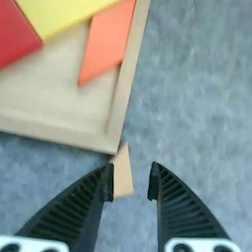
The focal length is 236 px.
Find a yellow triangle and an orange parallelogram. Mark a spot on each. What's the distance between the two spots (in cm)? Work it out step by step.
Yellow triangle: pixel (60, 12), depth ≈ 15.5 cm
Orange parallelogram: pixel (107, 42), depth ≈ 16.1 cm
Offset across the image ≈ 3.5 cm
Depth offset = 16.1 − 15.5 = 0.6 cm
Distance = √(offset across the image² + depth offset²) = √(3.5² + 0.6²) = 3.6 cm
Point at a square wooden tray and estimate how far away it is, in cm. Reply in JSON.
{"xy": [44, 128], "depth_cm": 15.3}
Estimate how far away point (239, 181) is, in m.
0.179
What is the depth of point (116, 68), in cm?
16.6
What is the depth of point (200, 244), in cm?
7.4
